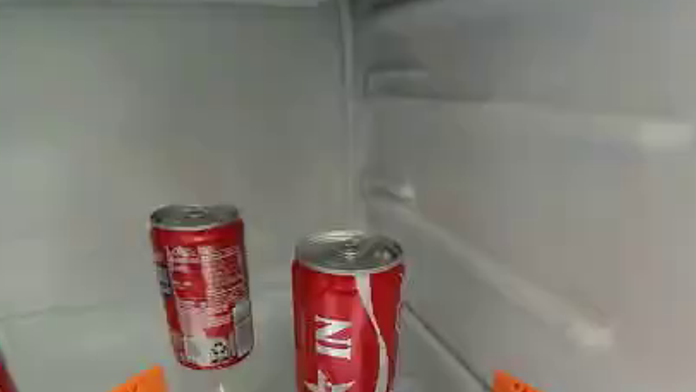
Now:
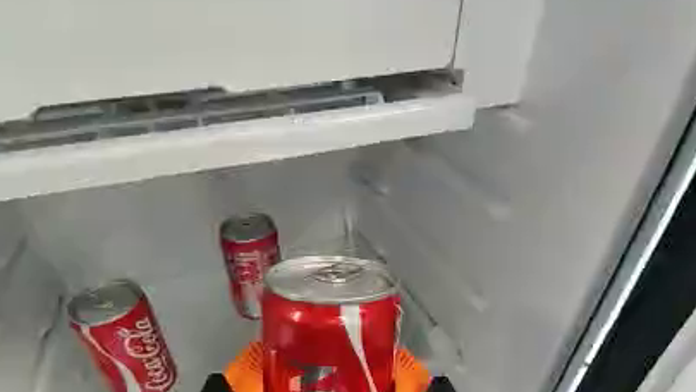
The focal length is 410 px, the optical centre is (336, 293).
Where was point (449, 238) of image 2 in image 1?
[530, 230]
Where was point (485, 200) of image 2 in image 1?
[622, 130]
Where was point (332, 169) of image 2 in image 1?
[336, 178]
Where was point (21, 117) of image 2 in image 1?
out of view
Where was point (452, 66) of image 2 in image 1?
out of view
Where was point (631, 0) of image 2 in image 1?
out of view
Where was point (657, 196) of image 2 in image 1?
out of view
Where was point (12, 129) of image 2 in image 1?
out of view
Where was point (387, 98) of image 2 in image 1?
out of view
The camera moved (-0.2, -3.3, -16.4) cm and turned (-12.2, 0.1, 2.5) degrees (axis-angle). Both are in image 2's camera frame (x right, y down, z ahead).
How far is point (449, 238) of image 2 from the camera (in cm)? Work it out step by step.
Match in image 1: (530, 230)
Lens distortion: small
Without the rotation = (530, 230) rotated by (12.2, -0.1, -2.5) degrees = (536, 127)
Disparity in y = 127 - 238 = -111 px
Pixels from centre = 127 - 293 = -166 px
Depth = (focal length * move down - pixels from centre * move ahead) / disparity = (410 * (-3.3) - (-166) * (-16.4)) / (-111) = (-1353 - 2722.4) / (-111) = -4075.4 / (-111) = 36.7 cm
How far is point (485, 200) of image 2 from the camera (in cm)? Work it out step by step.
Match in image 1: (622, 130)
Lens distortion: small
Without the rotation = (622, 130) rotated by (12.2, -0.1, -2.5) degrees = (646, 3)
Disparity in y = 3 - 200 = -197 px
Pixels from centre = 3 - 293 = -290 px
Depth = (focal length * move down - pixels from centre * move ahead) / disparity = (410 * (-3.3) - (-290) * (-16.4)) / (-197) = (-1353 - 4756) / (-197) = -6109 / (-197) = 31.0 cm
